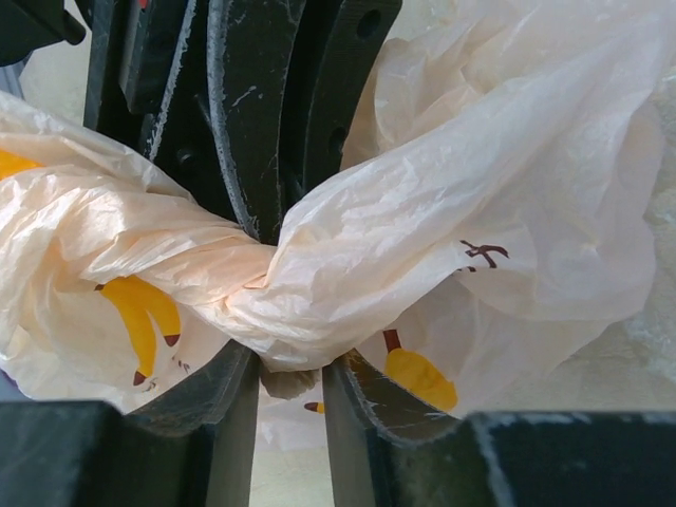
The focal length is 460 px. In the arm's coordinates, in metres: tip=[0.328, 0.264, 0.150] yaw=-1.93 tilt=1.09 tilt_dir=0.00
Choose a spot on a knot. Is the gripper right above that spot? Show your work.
Knot: at (254, 280)
Where the gripper would land: (428, 339)
Offset right in the picture ≈ 0.017 m, ignoring height (the point only appears left of the landing spot because of the viewpoint)
Offset up in the picture ≈ 0.014 m
Picture right, in the arm's axes = (cos(yaw), sin(yaw)) = (cos(-1.93), sin(-1.93)) = (-0.352, -0.936)
Picture up, in the arm's axes = (-sin(yaw), cos(yaw)) = (0.936, -0.352)
Move = offset right × picture right + offset up × picture up = 0.017 × (-0.352, -0.936) + 0.014 × (0.936, -0.352) = (0.007, -0.021) m
New position = tip + move = (0.328, 0.264) + (0.007, -0.021) = (0.335, 0.243) m
Distance to move = √(0.007² + (-0.021)²) = 0.022 m
Lined up (within 0.02 m)? 0.022 ≥ 0.02, so no
